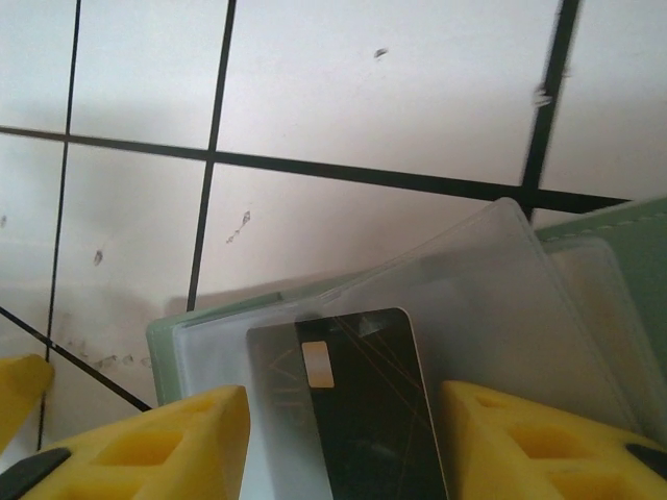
Input: I'd like to know which is nearer the camera: point (117, 220) or point (437, 148). Reply in plain English.
Output: Looks like point (437, 148).
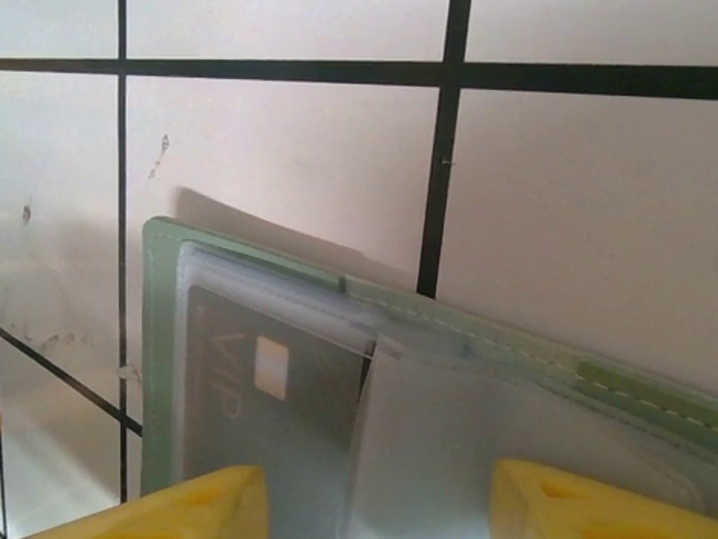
Input: I'd like to know which is nearer the camera: point (124, 12) or point (264, 122). Reply in plain English.
Output: Looks like point (264, 122).
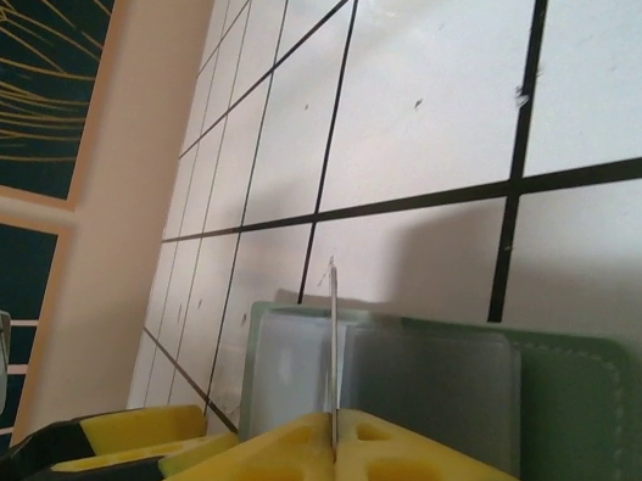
Input: I'd like to know which is nearer the camera: point (236, 329) or point (21, 98). Reply in plain English.
Output: Looks like point (236, 329).
